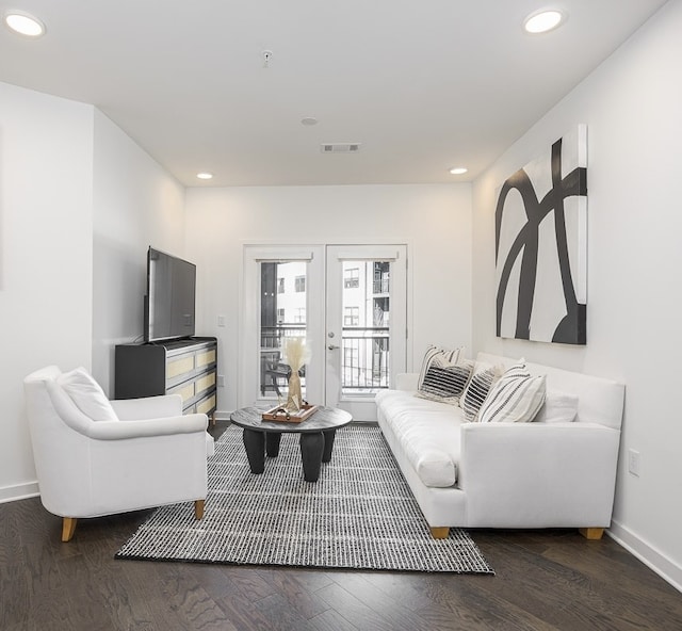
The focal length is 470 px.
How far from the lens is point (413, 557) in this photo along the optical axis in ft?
7.20

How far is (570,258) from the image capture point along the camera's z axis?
9.38 feet

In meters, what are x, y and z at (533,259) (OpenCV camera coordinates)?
(1.38, -0.40, 3.38)

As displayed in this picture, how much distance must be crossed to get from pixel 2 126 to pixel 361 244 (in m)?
3.19

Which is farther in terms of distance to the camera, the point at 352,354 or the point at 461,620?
the point at 352,354

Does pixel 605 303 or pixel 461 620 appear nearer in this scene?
pixel 461 620

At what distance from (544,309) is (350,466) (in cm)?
179

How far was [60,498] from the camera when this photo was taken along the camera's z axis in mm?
2291

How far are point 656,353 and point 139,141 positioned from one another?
387cm

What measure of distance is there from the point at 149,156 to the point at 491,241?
10.4 ft

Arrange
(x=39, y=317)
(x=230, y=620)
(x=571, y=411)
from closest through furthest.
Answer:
(x=230, y=620) → (x=571, y=411) → (x=39, y=317)

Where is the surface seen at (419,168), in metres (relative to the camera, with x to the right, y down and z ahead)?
(0.75, -1.40, 4.52)

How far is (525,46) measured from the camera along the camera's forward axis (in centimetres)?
249

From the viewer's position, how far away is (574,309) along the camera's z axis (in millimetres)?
2799

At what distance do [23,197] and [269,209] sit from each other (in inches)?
98.5

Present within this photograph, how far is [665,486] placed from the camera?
212 centimetres

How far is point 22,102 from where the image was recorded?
2.97 m

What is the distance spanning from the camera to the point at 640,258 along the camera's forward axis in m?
2.30

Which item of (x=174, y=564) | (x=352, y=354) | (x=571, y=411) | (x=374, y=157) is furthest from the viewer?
(x=352, y=354)

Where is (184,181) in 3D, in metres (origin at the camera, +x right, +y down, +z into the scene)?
(-1.64, -1.41, 4.96)

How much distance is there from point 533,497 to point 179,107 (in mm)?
3244

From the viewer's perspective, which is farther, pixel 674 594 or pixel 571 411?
pixel 571 411

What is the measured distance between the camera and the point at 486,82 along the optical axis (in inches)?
114
